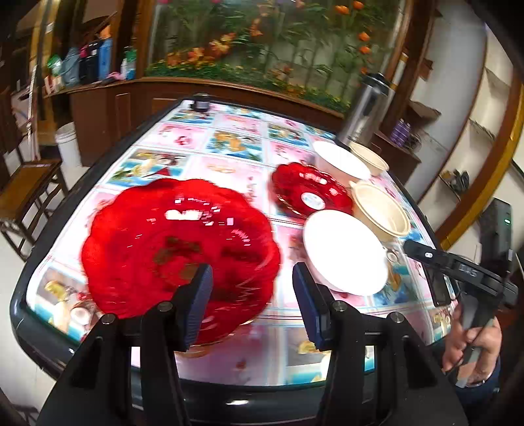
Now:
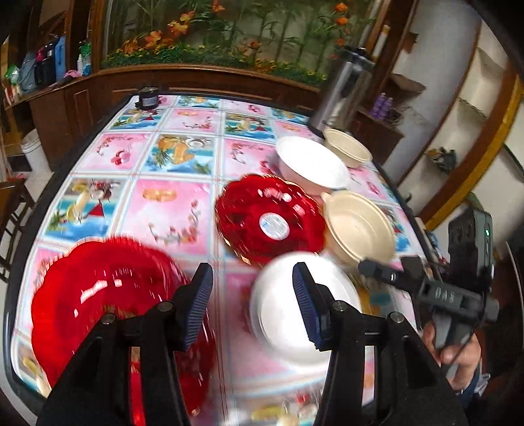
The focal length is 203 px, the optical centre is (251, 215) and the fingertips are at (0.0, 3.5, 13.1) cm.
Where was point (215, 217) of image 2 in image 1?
[267, 189]
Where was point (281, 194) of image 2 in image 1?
[319, 178]
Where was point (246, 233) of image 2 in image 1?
[292, 201]
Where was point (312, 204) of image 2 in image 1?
[343, 188]
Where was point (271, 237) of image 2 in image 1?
[310, 207]
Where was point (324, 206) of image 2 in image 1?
[352, 190]
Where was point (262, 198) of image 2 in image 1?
[303, 180]
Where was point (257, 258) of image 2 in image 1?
[304, 213]
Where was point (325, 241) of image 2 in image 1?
[354, 212]
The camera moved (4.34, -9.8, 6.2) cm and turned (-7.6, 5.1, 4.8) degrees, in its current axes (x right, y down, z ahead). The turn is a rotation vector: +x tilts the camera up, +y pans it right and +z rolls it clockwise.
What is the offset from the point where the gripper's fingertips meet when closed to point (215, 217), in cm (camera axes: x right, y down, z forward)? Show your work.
Match in image 1: (267, 189)
Lens distortion: small
Without the rotation = (267, 189) rotated by (7.6, -5.1, -4.8) degrees = (246, 161)
Disparity in y = 161 - 217 = -56 px
Pixels from centre = 161 - 215 = -54 px
Depth = (focal length × move down - pixels from centre × move ahead) / disparity = (203 × (-9.8) - (-54) × 6.2) / (-56) = (-1989.4 - (-334.8)) / (-56) = -1654.6 / (-56) = 29.5 cm
Right of the camera ≈ -5.4 cm
Down from the camera ≈ 0.3 cm
From the fingertips = (right, down, depth) - fingertips = (-5.4, 0.3, 29.5) - (0.0, 3.5, 13.1) = (-5.4, -3.2, 16.4) cm
Would the fingertips close on that exact spot? no
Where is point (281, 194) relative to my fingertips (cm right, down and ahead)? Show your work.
Match in image 1: (319, 178)
Lens distortion: small
Without the rotation = (319, 178) rotated by (7.6, -5.1, -4.8) degrees = (297, 146)
Disparity in y = 146 - 194 = -48 px
Pixels from centre = 146 - 215 = -69 px
Depth = (focal length × move down - pixels from centre × move ahead) / disparity = (203 × (-9.8) - (-69) × 6.2) / (-48) = (-1989.4 - (-427.8)) / (-48) = -1561.6 / (-48) = 32.5 cm
Right of the camera = (x - centre x) × depth / focal length = (281 - 251) × 32.5 / 203 = 4.8 cm
Down from the camera = (y - centre y) × depth / focal length = (194 - 215) × 32.5 / 203 = -3.4 cm
From the fingertips = (right, down, depth) - fingertips = (4.8, -3.4, 32.5) - (0.0, 3.5, 13.1) = (4.8, -6.9, 19.4) cm
Would the fingertips close on that exact spot? no
